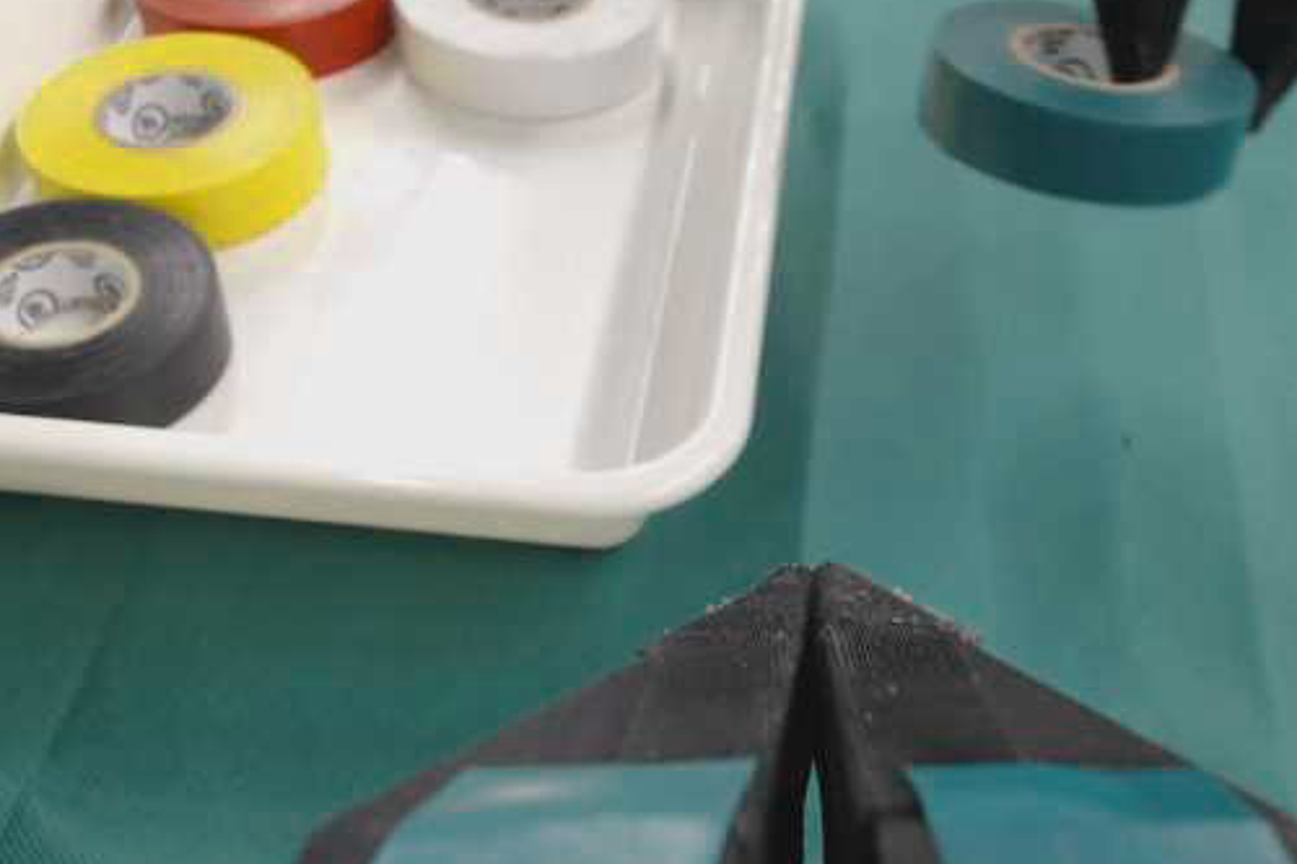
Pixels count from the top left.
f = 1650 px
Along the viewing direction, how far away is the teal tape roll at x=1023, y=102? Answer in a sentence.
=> The distance between the lens and the teal tape roll at x=1023, y=102 is 12.2 in.
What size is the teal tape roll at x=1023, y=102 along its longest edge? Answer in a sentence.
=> Based on the photo, the length of the teal tape roll at x=1023, y=102 is estimated at 2.4 in.
